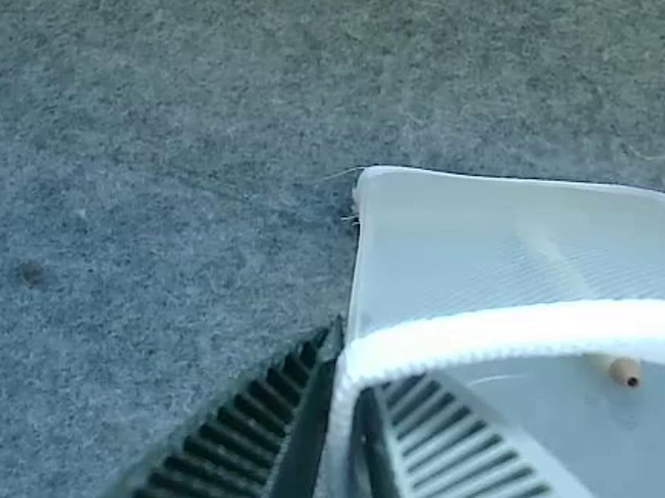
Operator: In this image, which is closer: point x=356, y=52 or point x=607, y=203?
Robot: Point x=607, y=203
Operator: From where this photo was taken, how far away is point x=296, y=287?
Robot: 0.287 meters
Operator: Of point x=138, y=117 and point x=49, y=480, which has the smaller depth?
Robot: Point x=49, y=480
